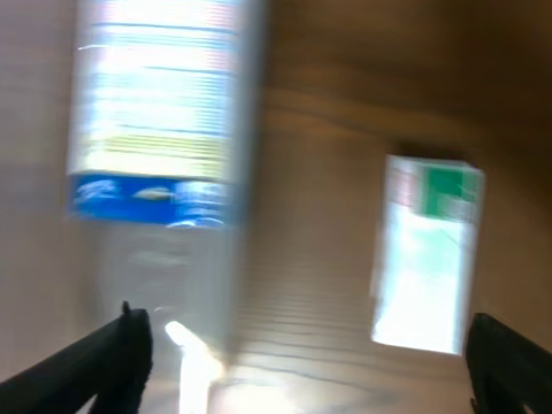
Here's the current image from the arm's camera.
The estimated depth of point (x=350, y=322) from the camera is 0.260 m.
The range from the camera to point (x=138, y=244) is 0.280 m.
Measured from the camera, point (x=209, y=347) sits behind point (x=444, y=315) by 0.041 m.
From the viewpoint of this photo, point (x=453, y=298) is 0.230 m away.
